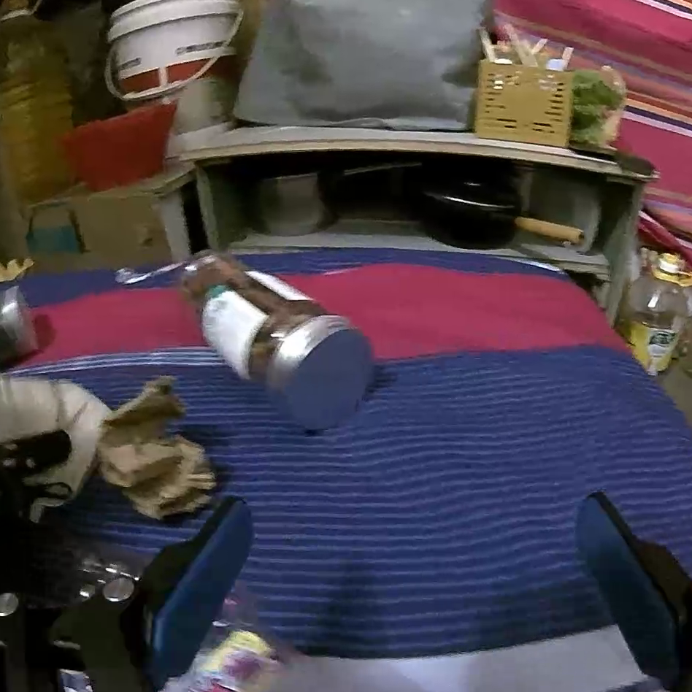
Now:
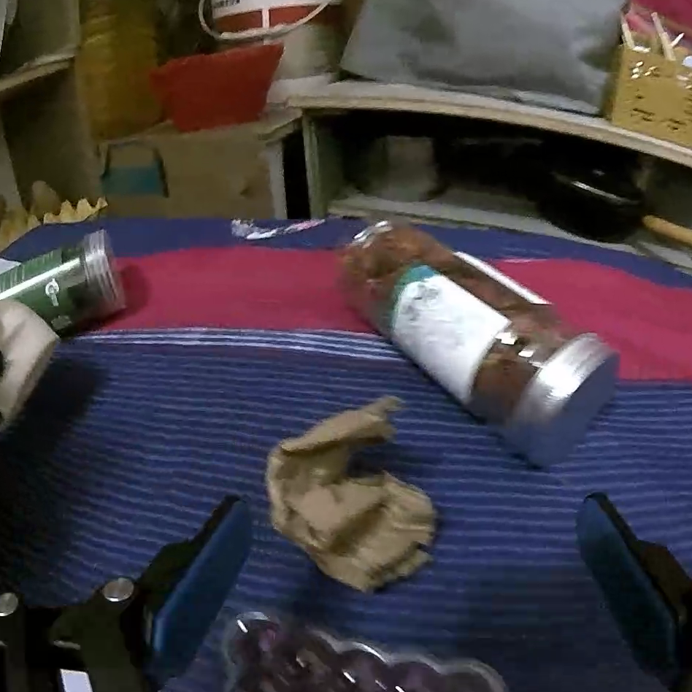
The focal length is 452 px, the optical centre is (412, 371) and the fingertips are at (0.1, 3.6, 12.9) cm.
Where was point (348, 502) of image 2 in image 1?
[147, 455]
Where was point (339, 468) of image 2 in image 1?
[151, 436]
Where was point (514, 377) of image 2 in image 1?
[265, 357]
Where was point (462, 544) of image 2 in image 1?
[241, 491]
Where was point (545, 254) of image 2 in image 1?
[362, 263]
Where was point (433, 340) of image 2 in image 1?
[222, 340]
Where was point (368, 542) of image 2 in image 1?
[168, 489]
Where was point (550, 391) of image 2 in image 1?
[285, 363]
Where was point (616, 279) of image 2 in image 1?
[424, 275]
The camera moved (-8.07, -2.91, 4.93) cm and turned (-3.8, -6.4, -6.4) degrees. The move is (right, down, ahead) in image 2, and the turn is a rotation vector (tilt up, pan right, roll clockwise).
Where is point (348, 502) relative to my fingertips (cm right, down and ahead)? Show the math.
In image 1: (147, 455)
Lens distortion: too large to triangulate
Estimated depth: about 13.9 cm
Right of the camera: about -2.0 cm
Down from the camera: about 4.2 cm
Offset = (right, down, depth) - fingertips = (-2.0, 4.2, 13.9) - (0.1, 3.6, 12.9) = (-2.1, 0.6, 1.0) cm
Between the fingers? maybe
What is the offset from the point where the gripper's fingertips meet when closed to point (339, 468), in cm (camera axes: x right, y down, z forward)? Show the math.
In image 1: (151, 436)
Lens distortion: too large to triangulate
Estimated depth: about 15.5 cm
Right of the camera = (x - centre x) * depth / focal length = (339 - 412) * 15.5 / 452 = -2.5 cm
Down from the camera = (y - centre y) * depth / focal length = (468 - 371) * 15.5 / 452 = 3.3 cm
Offset = (right, down, depth) - fingertips = (-2.5, 3.3, 15.5) - (0.1, 3.6, 12.9) = (-2.6, -0.3, 2.6) cm
Between the fingers? no
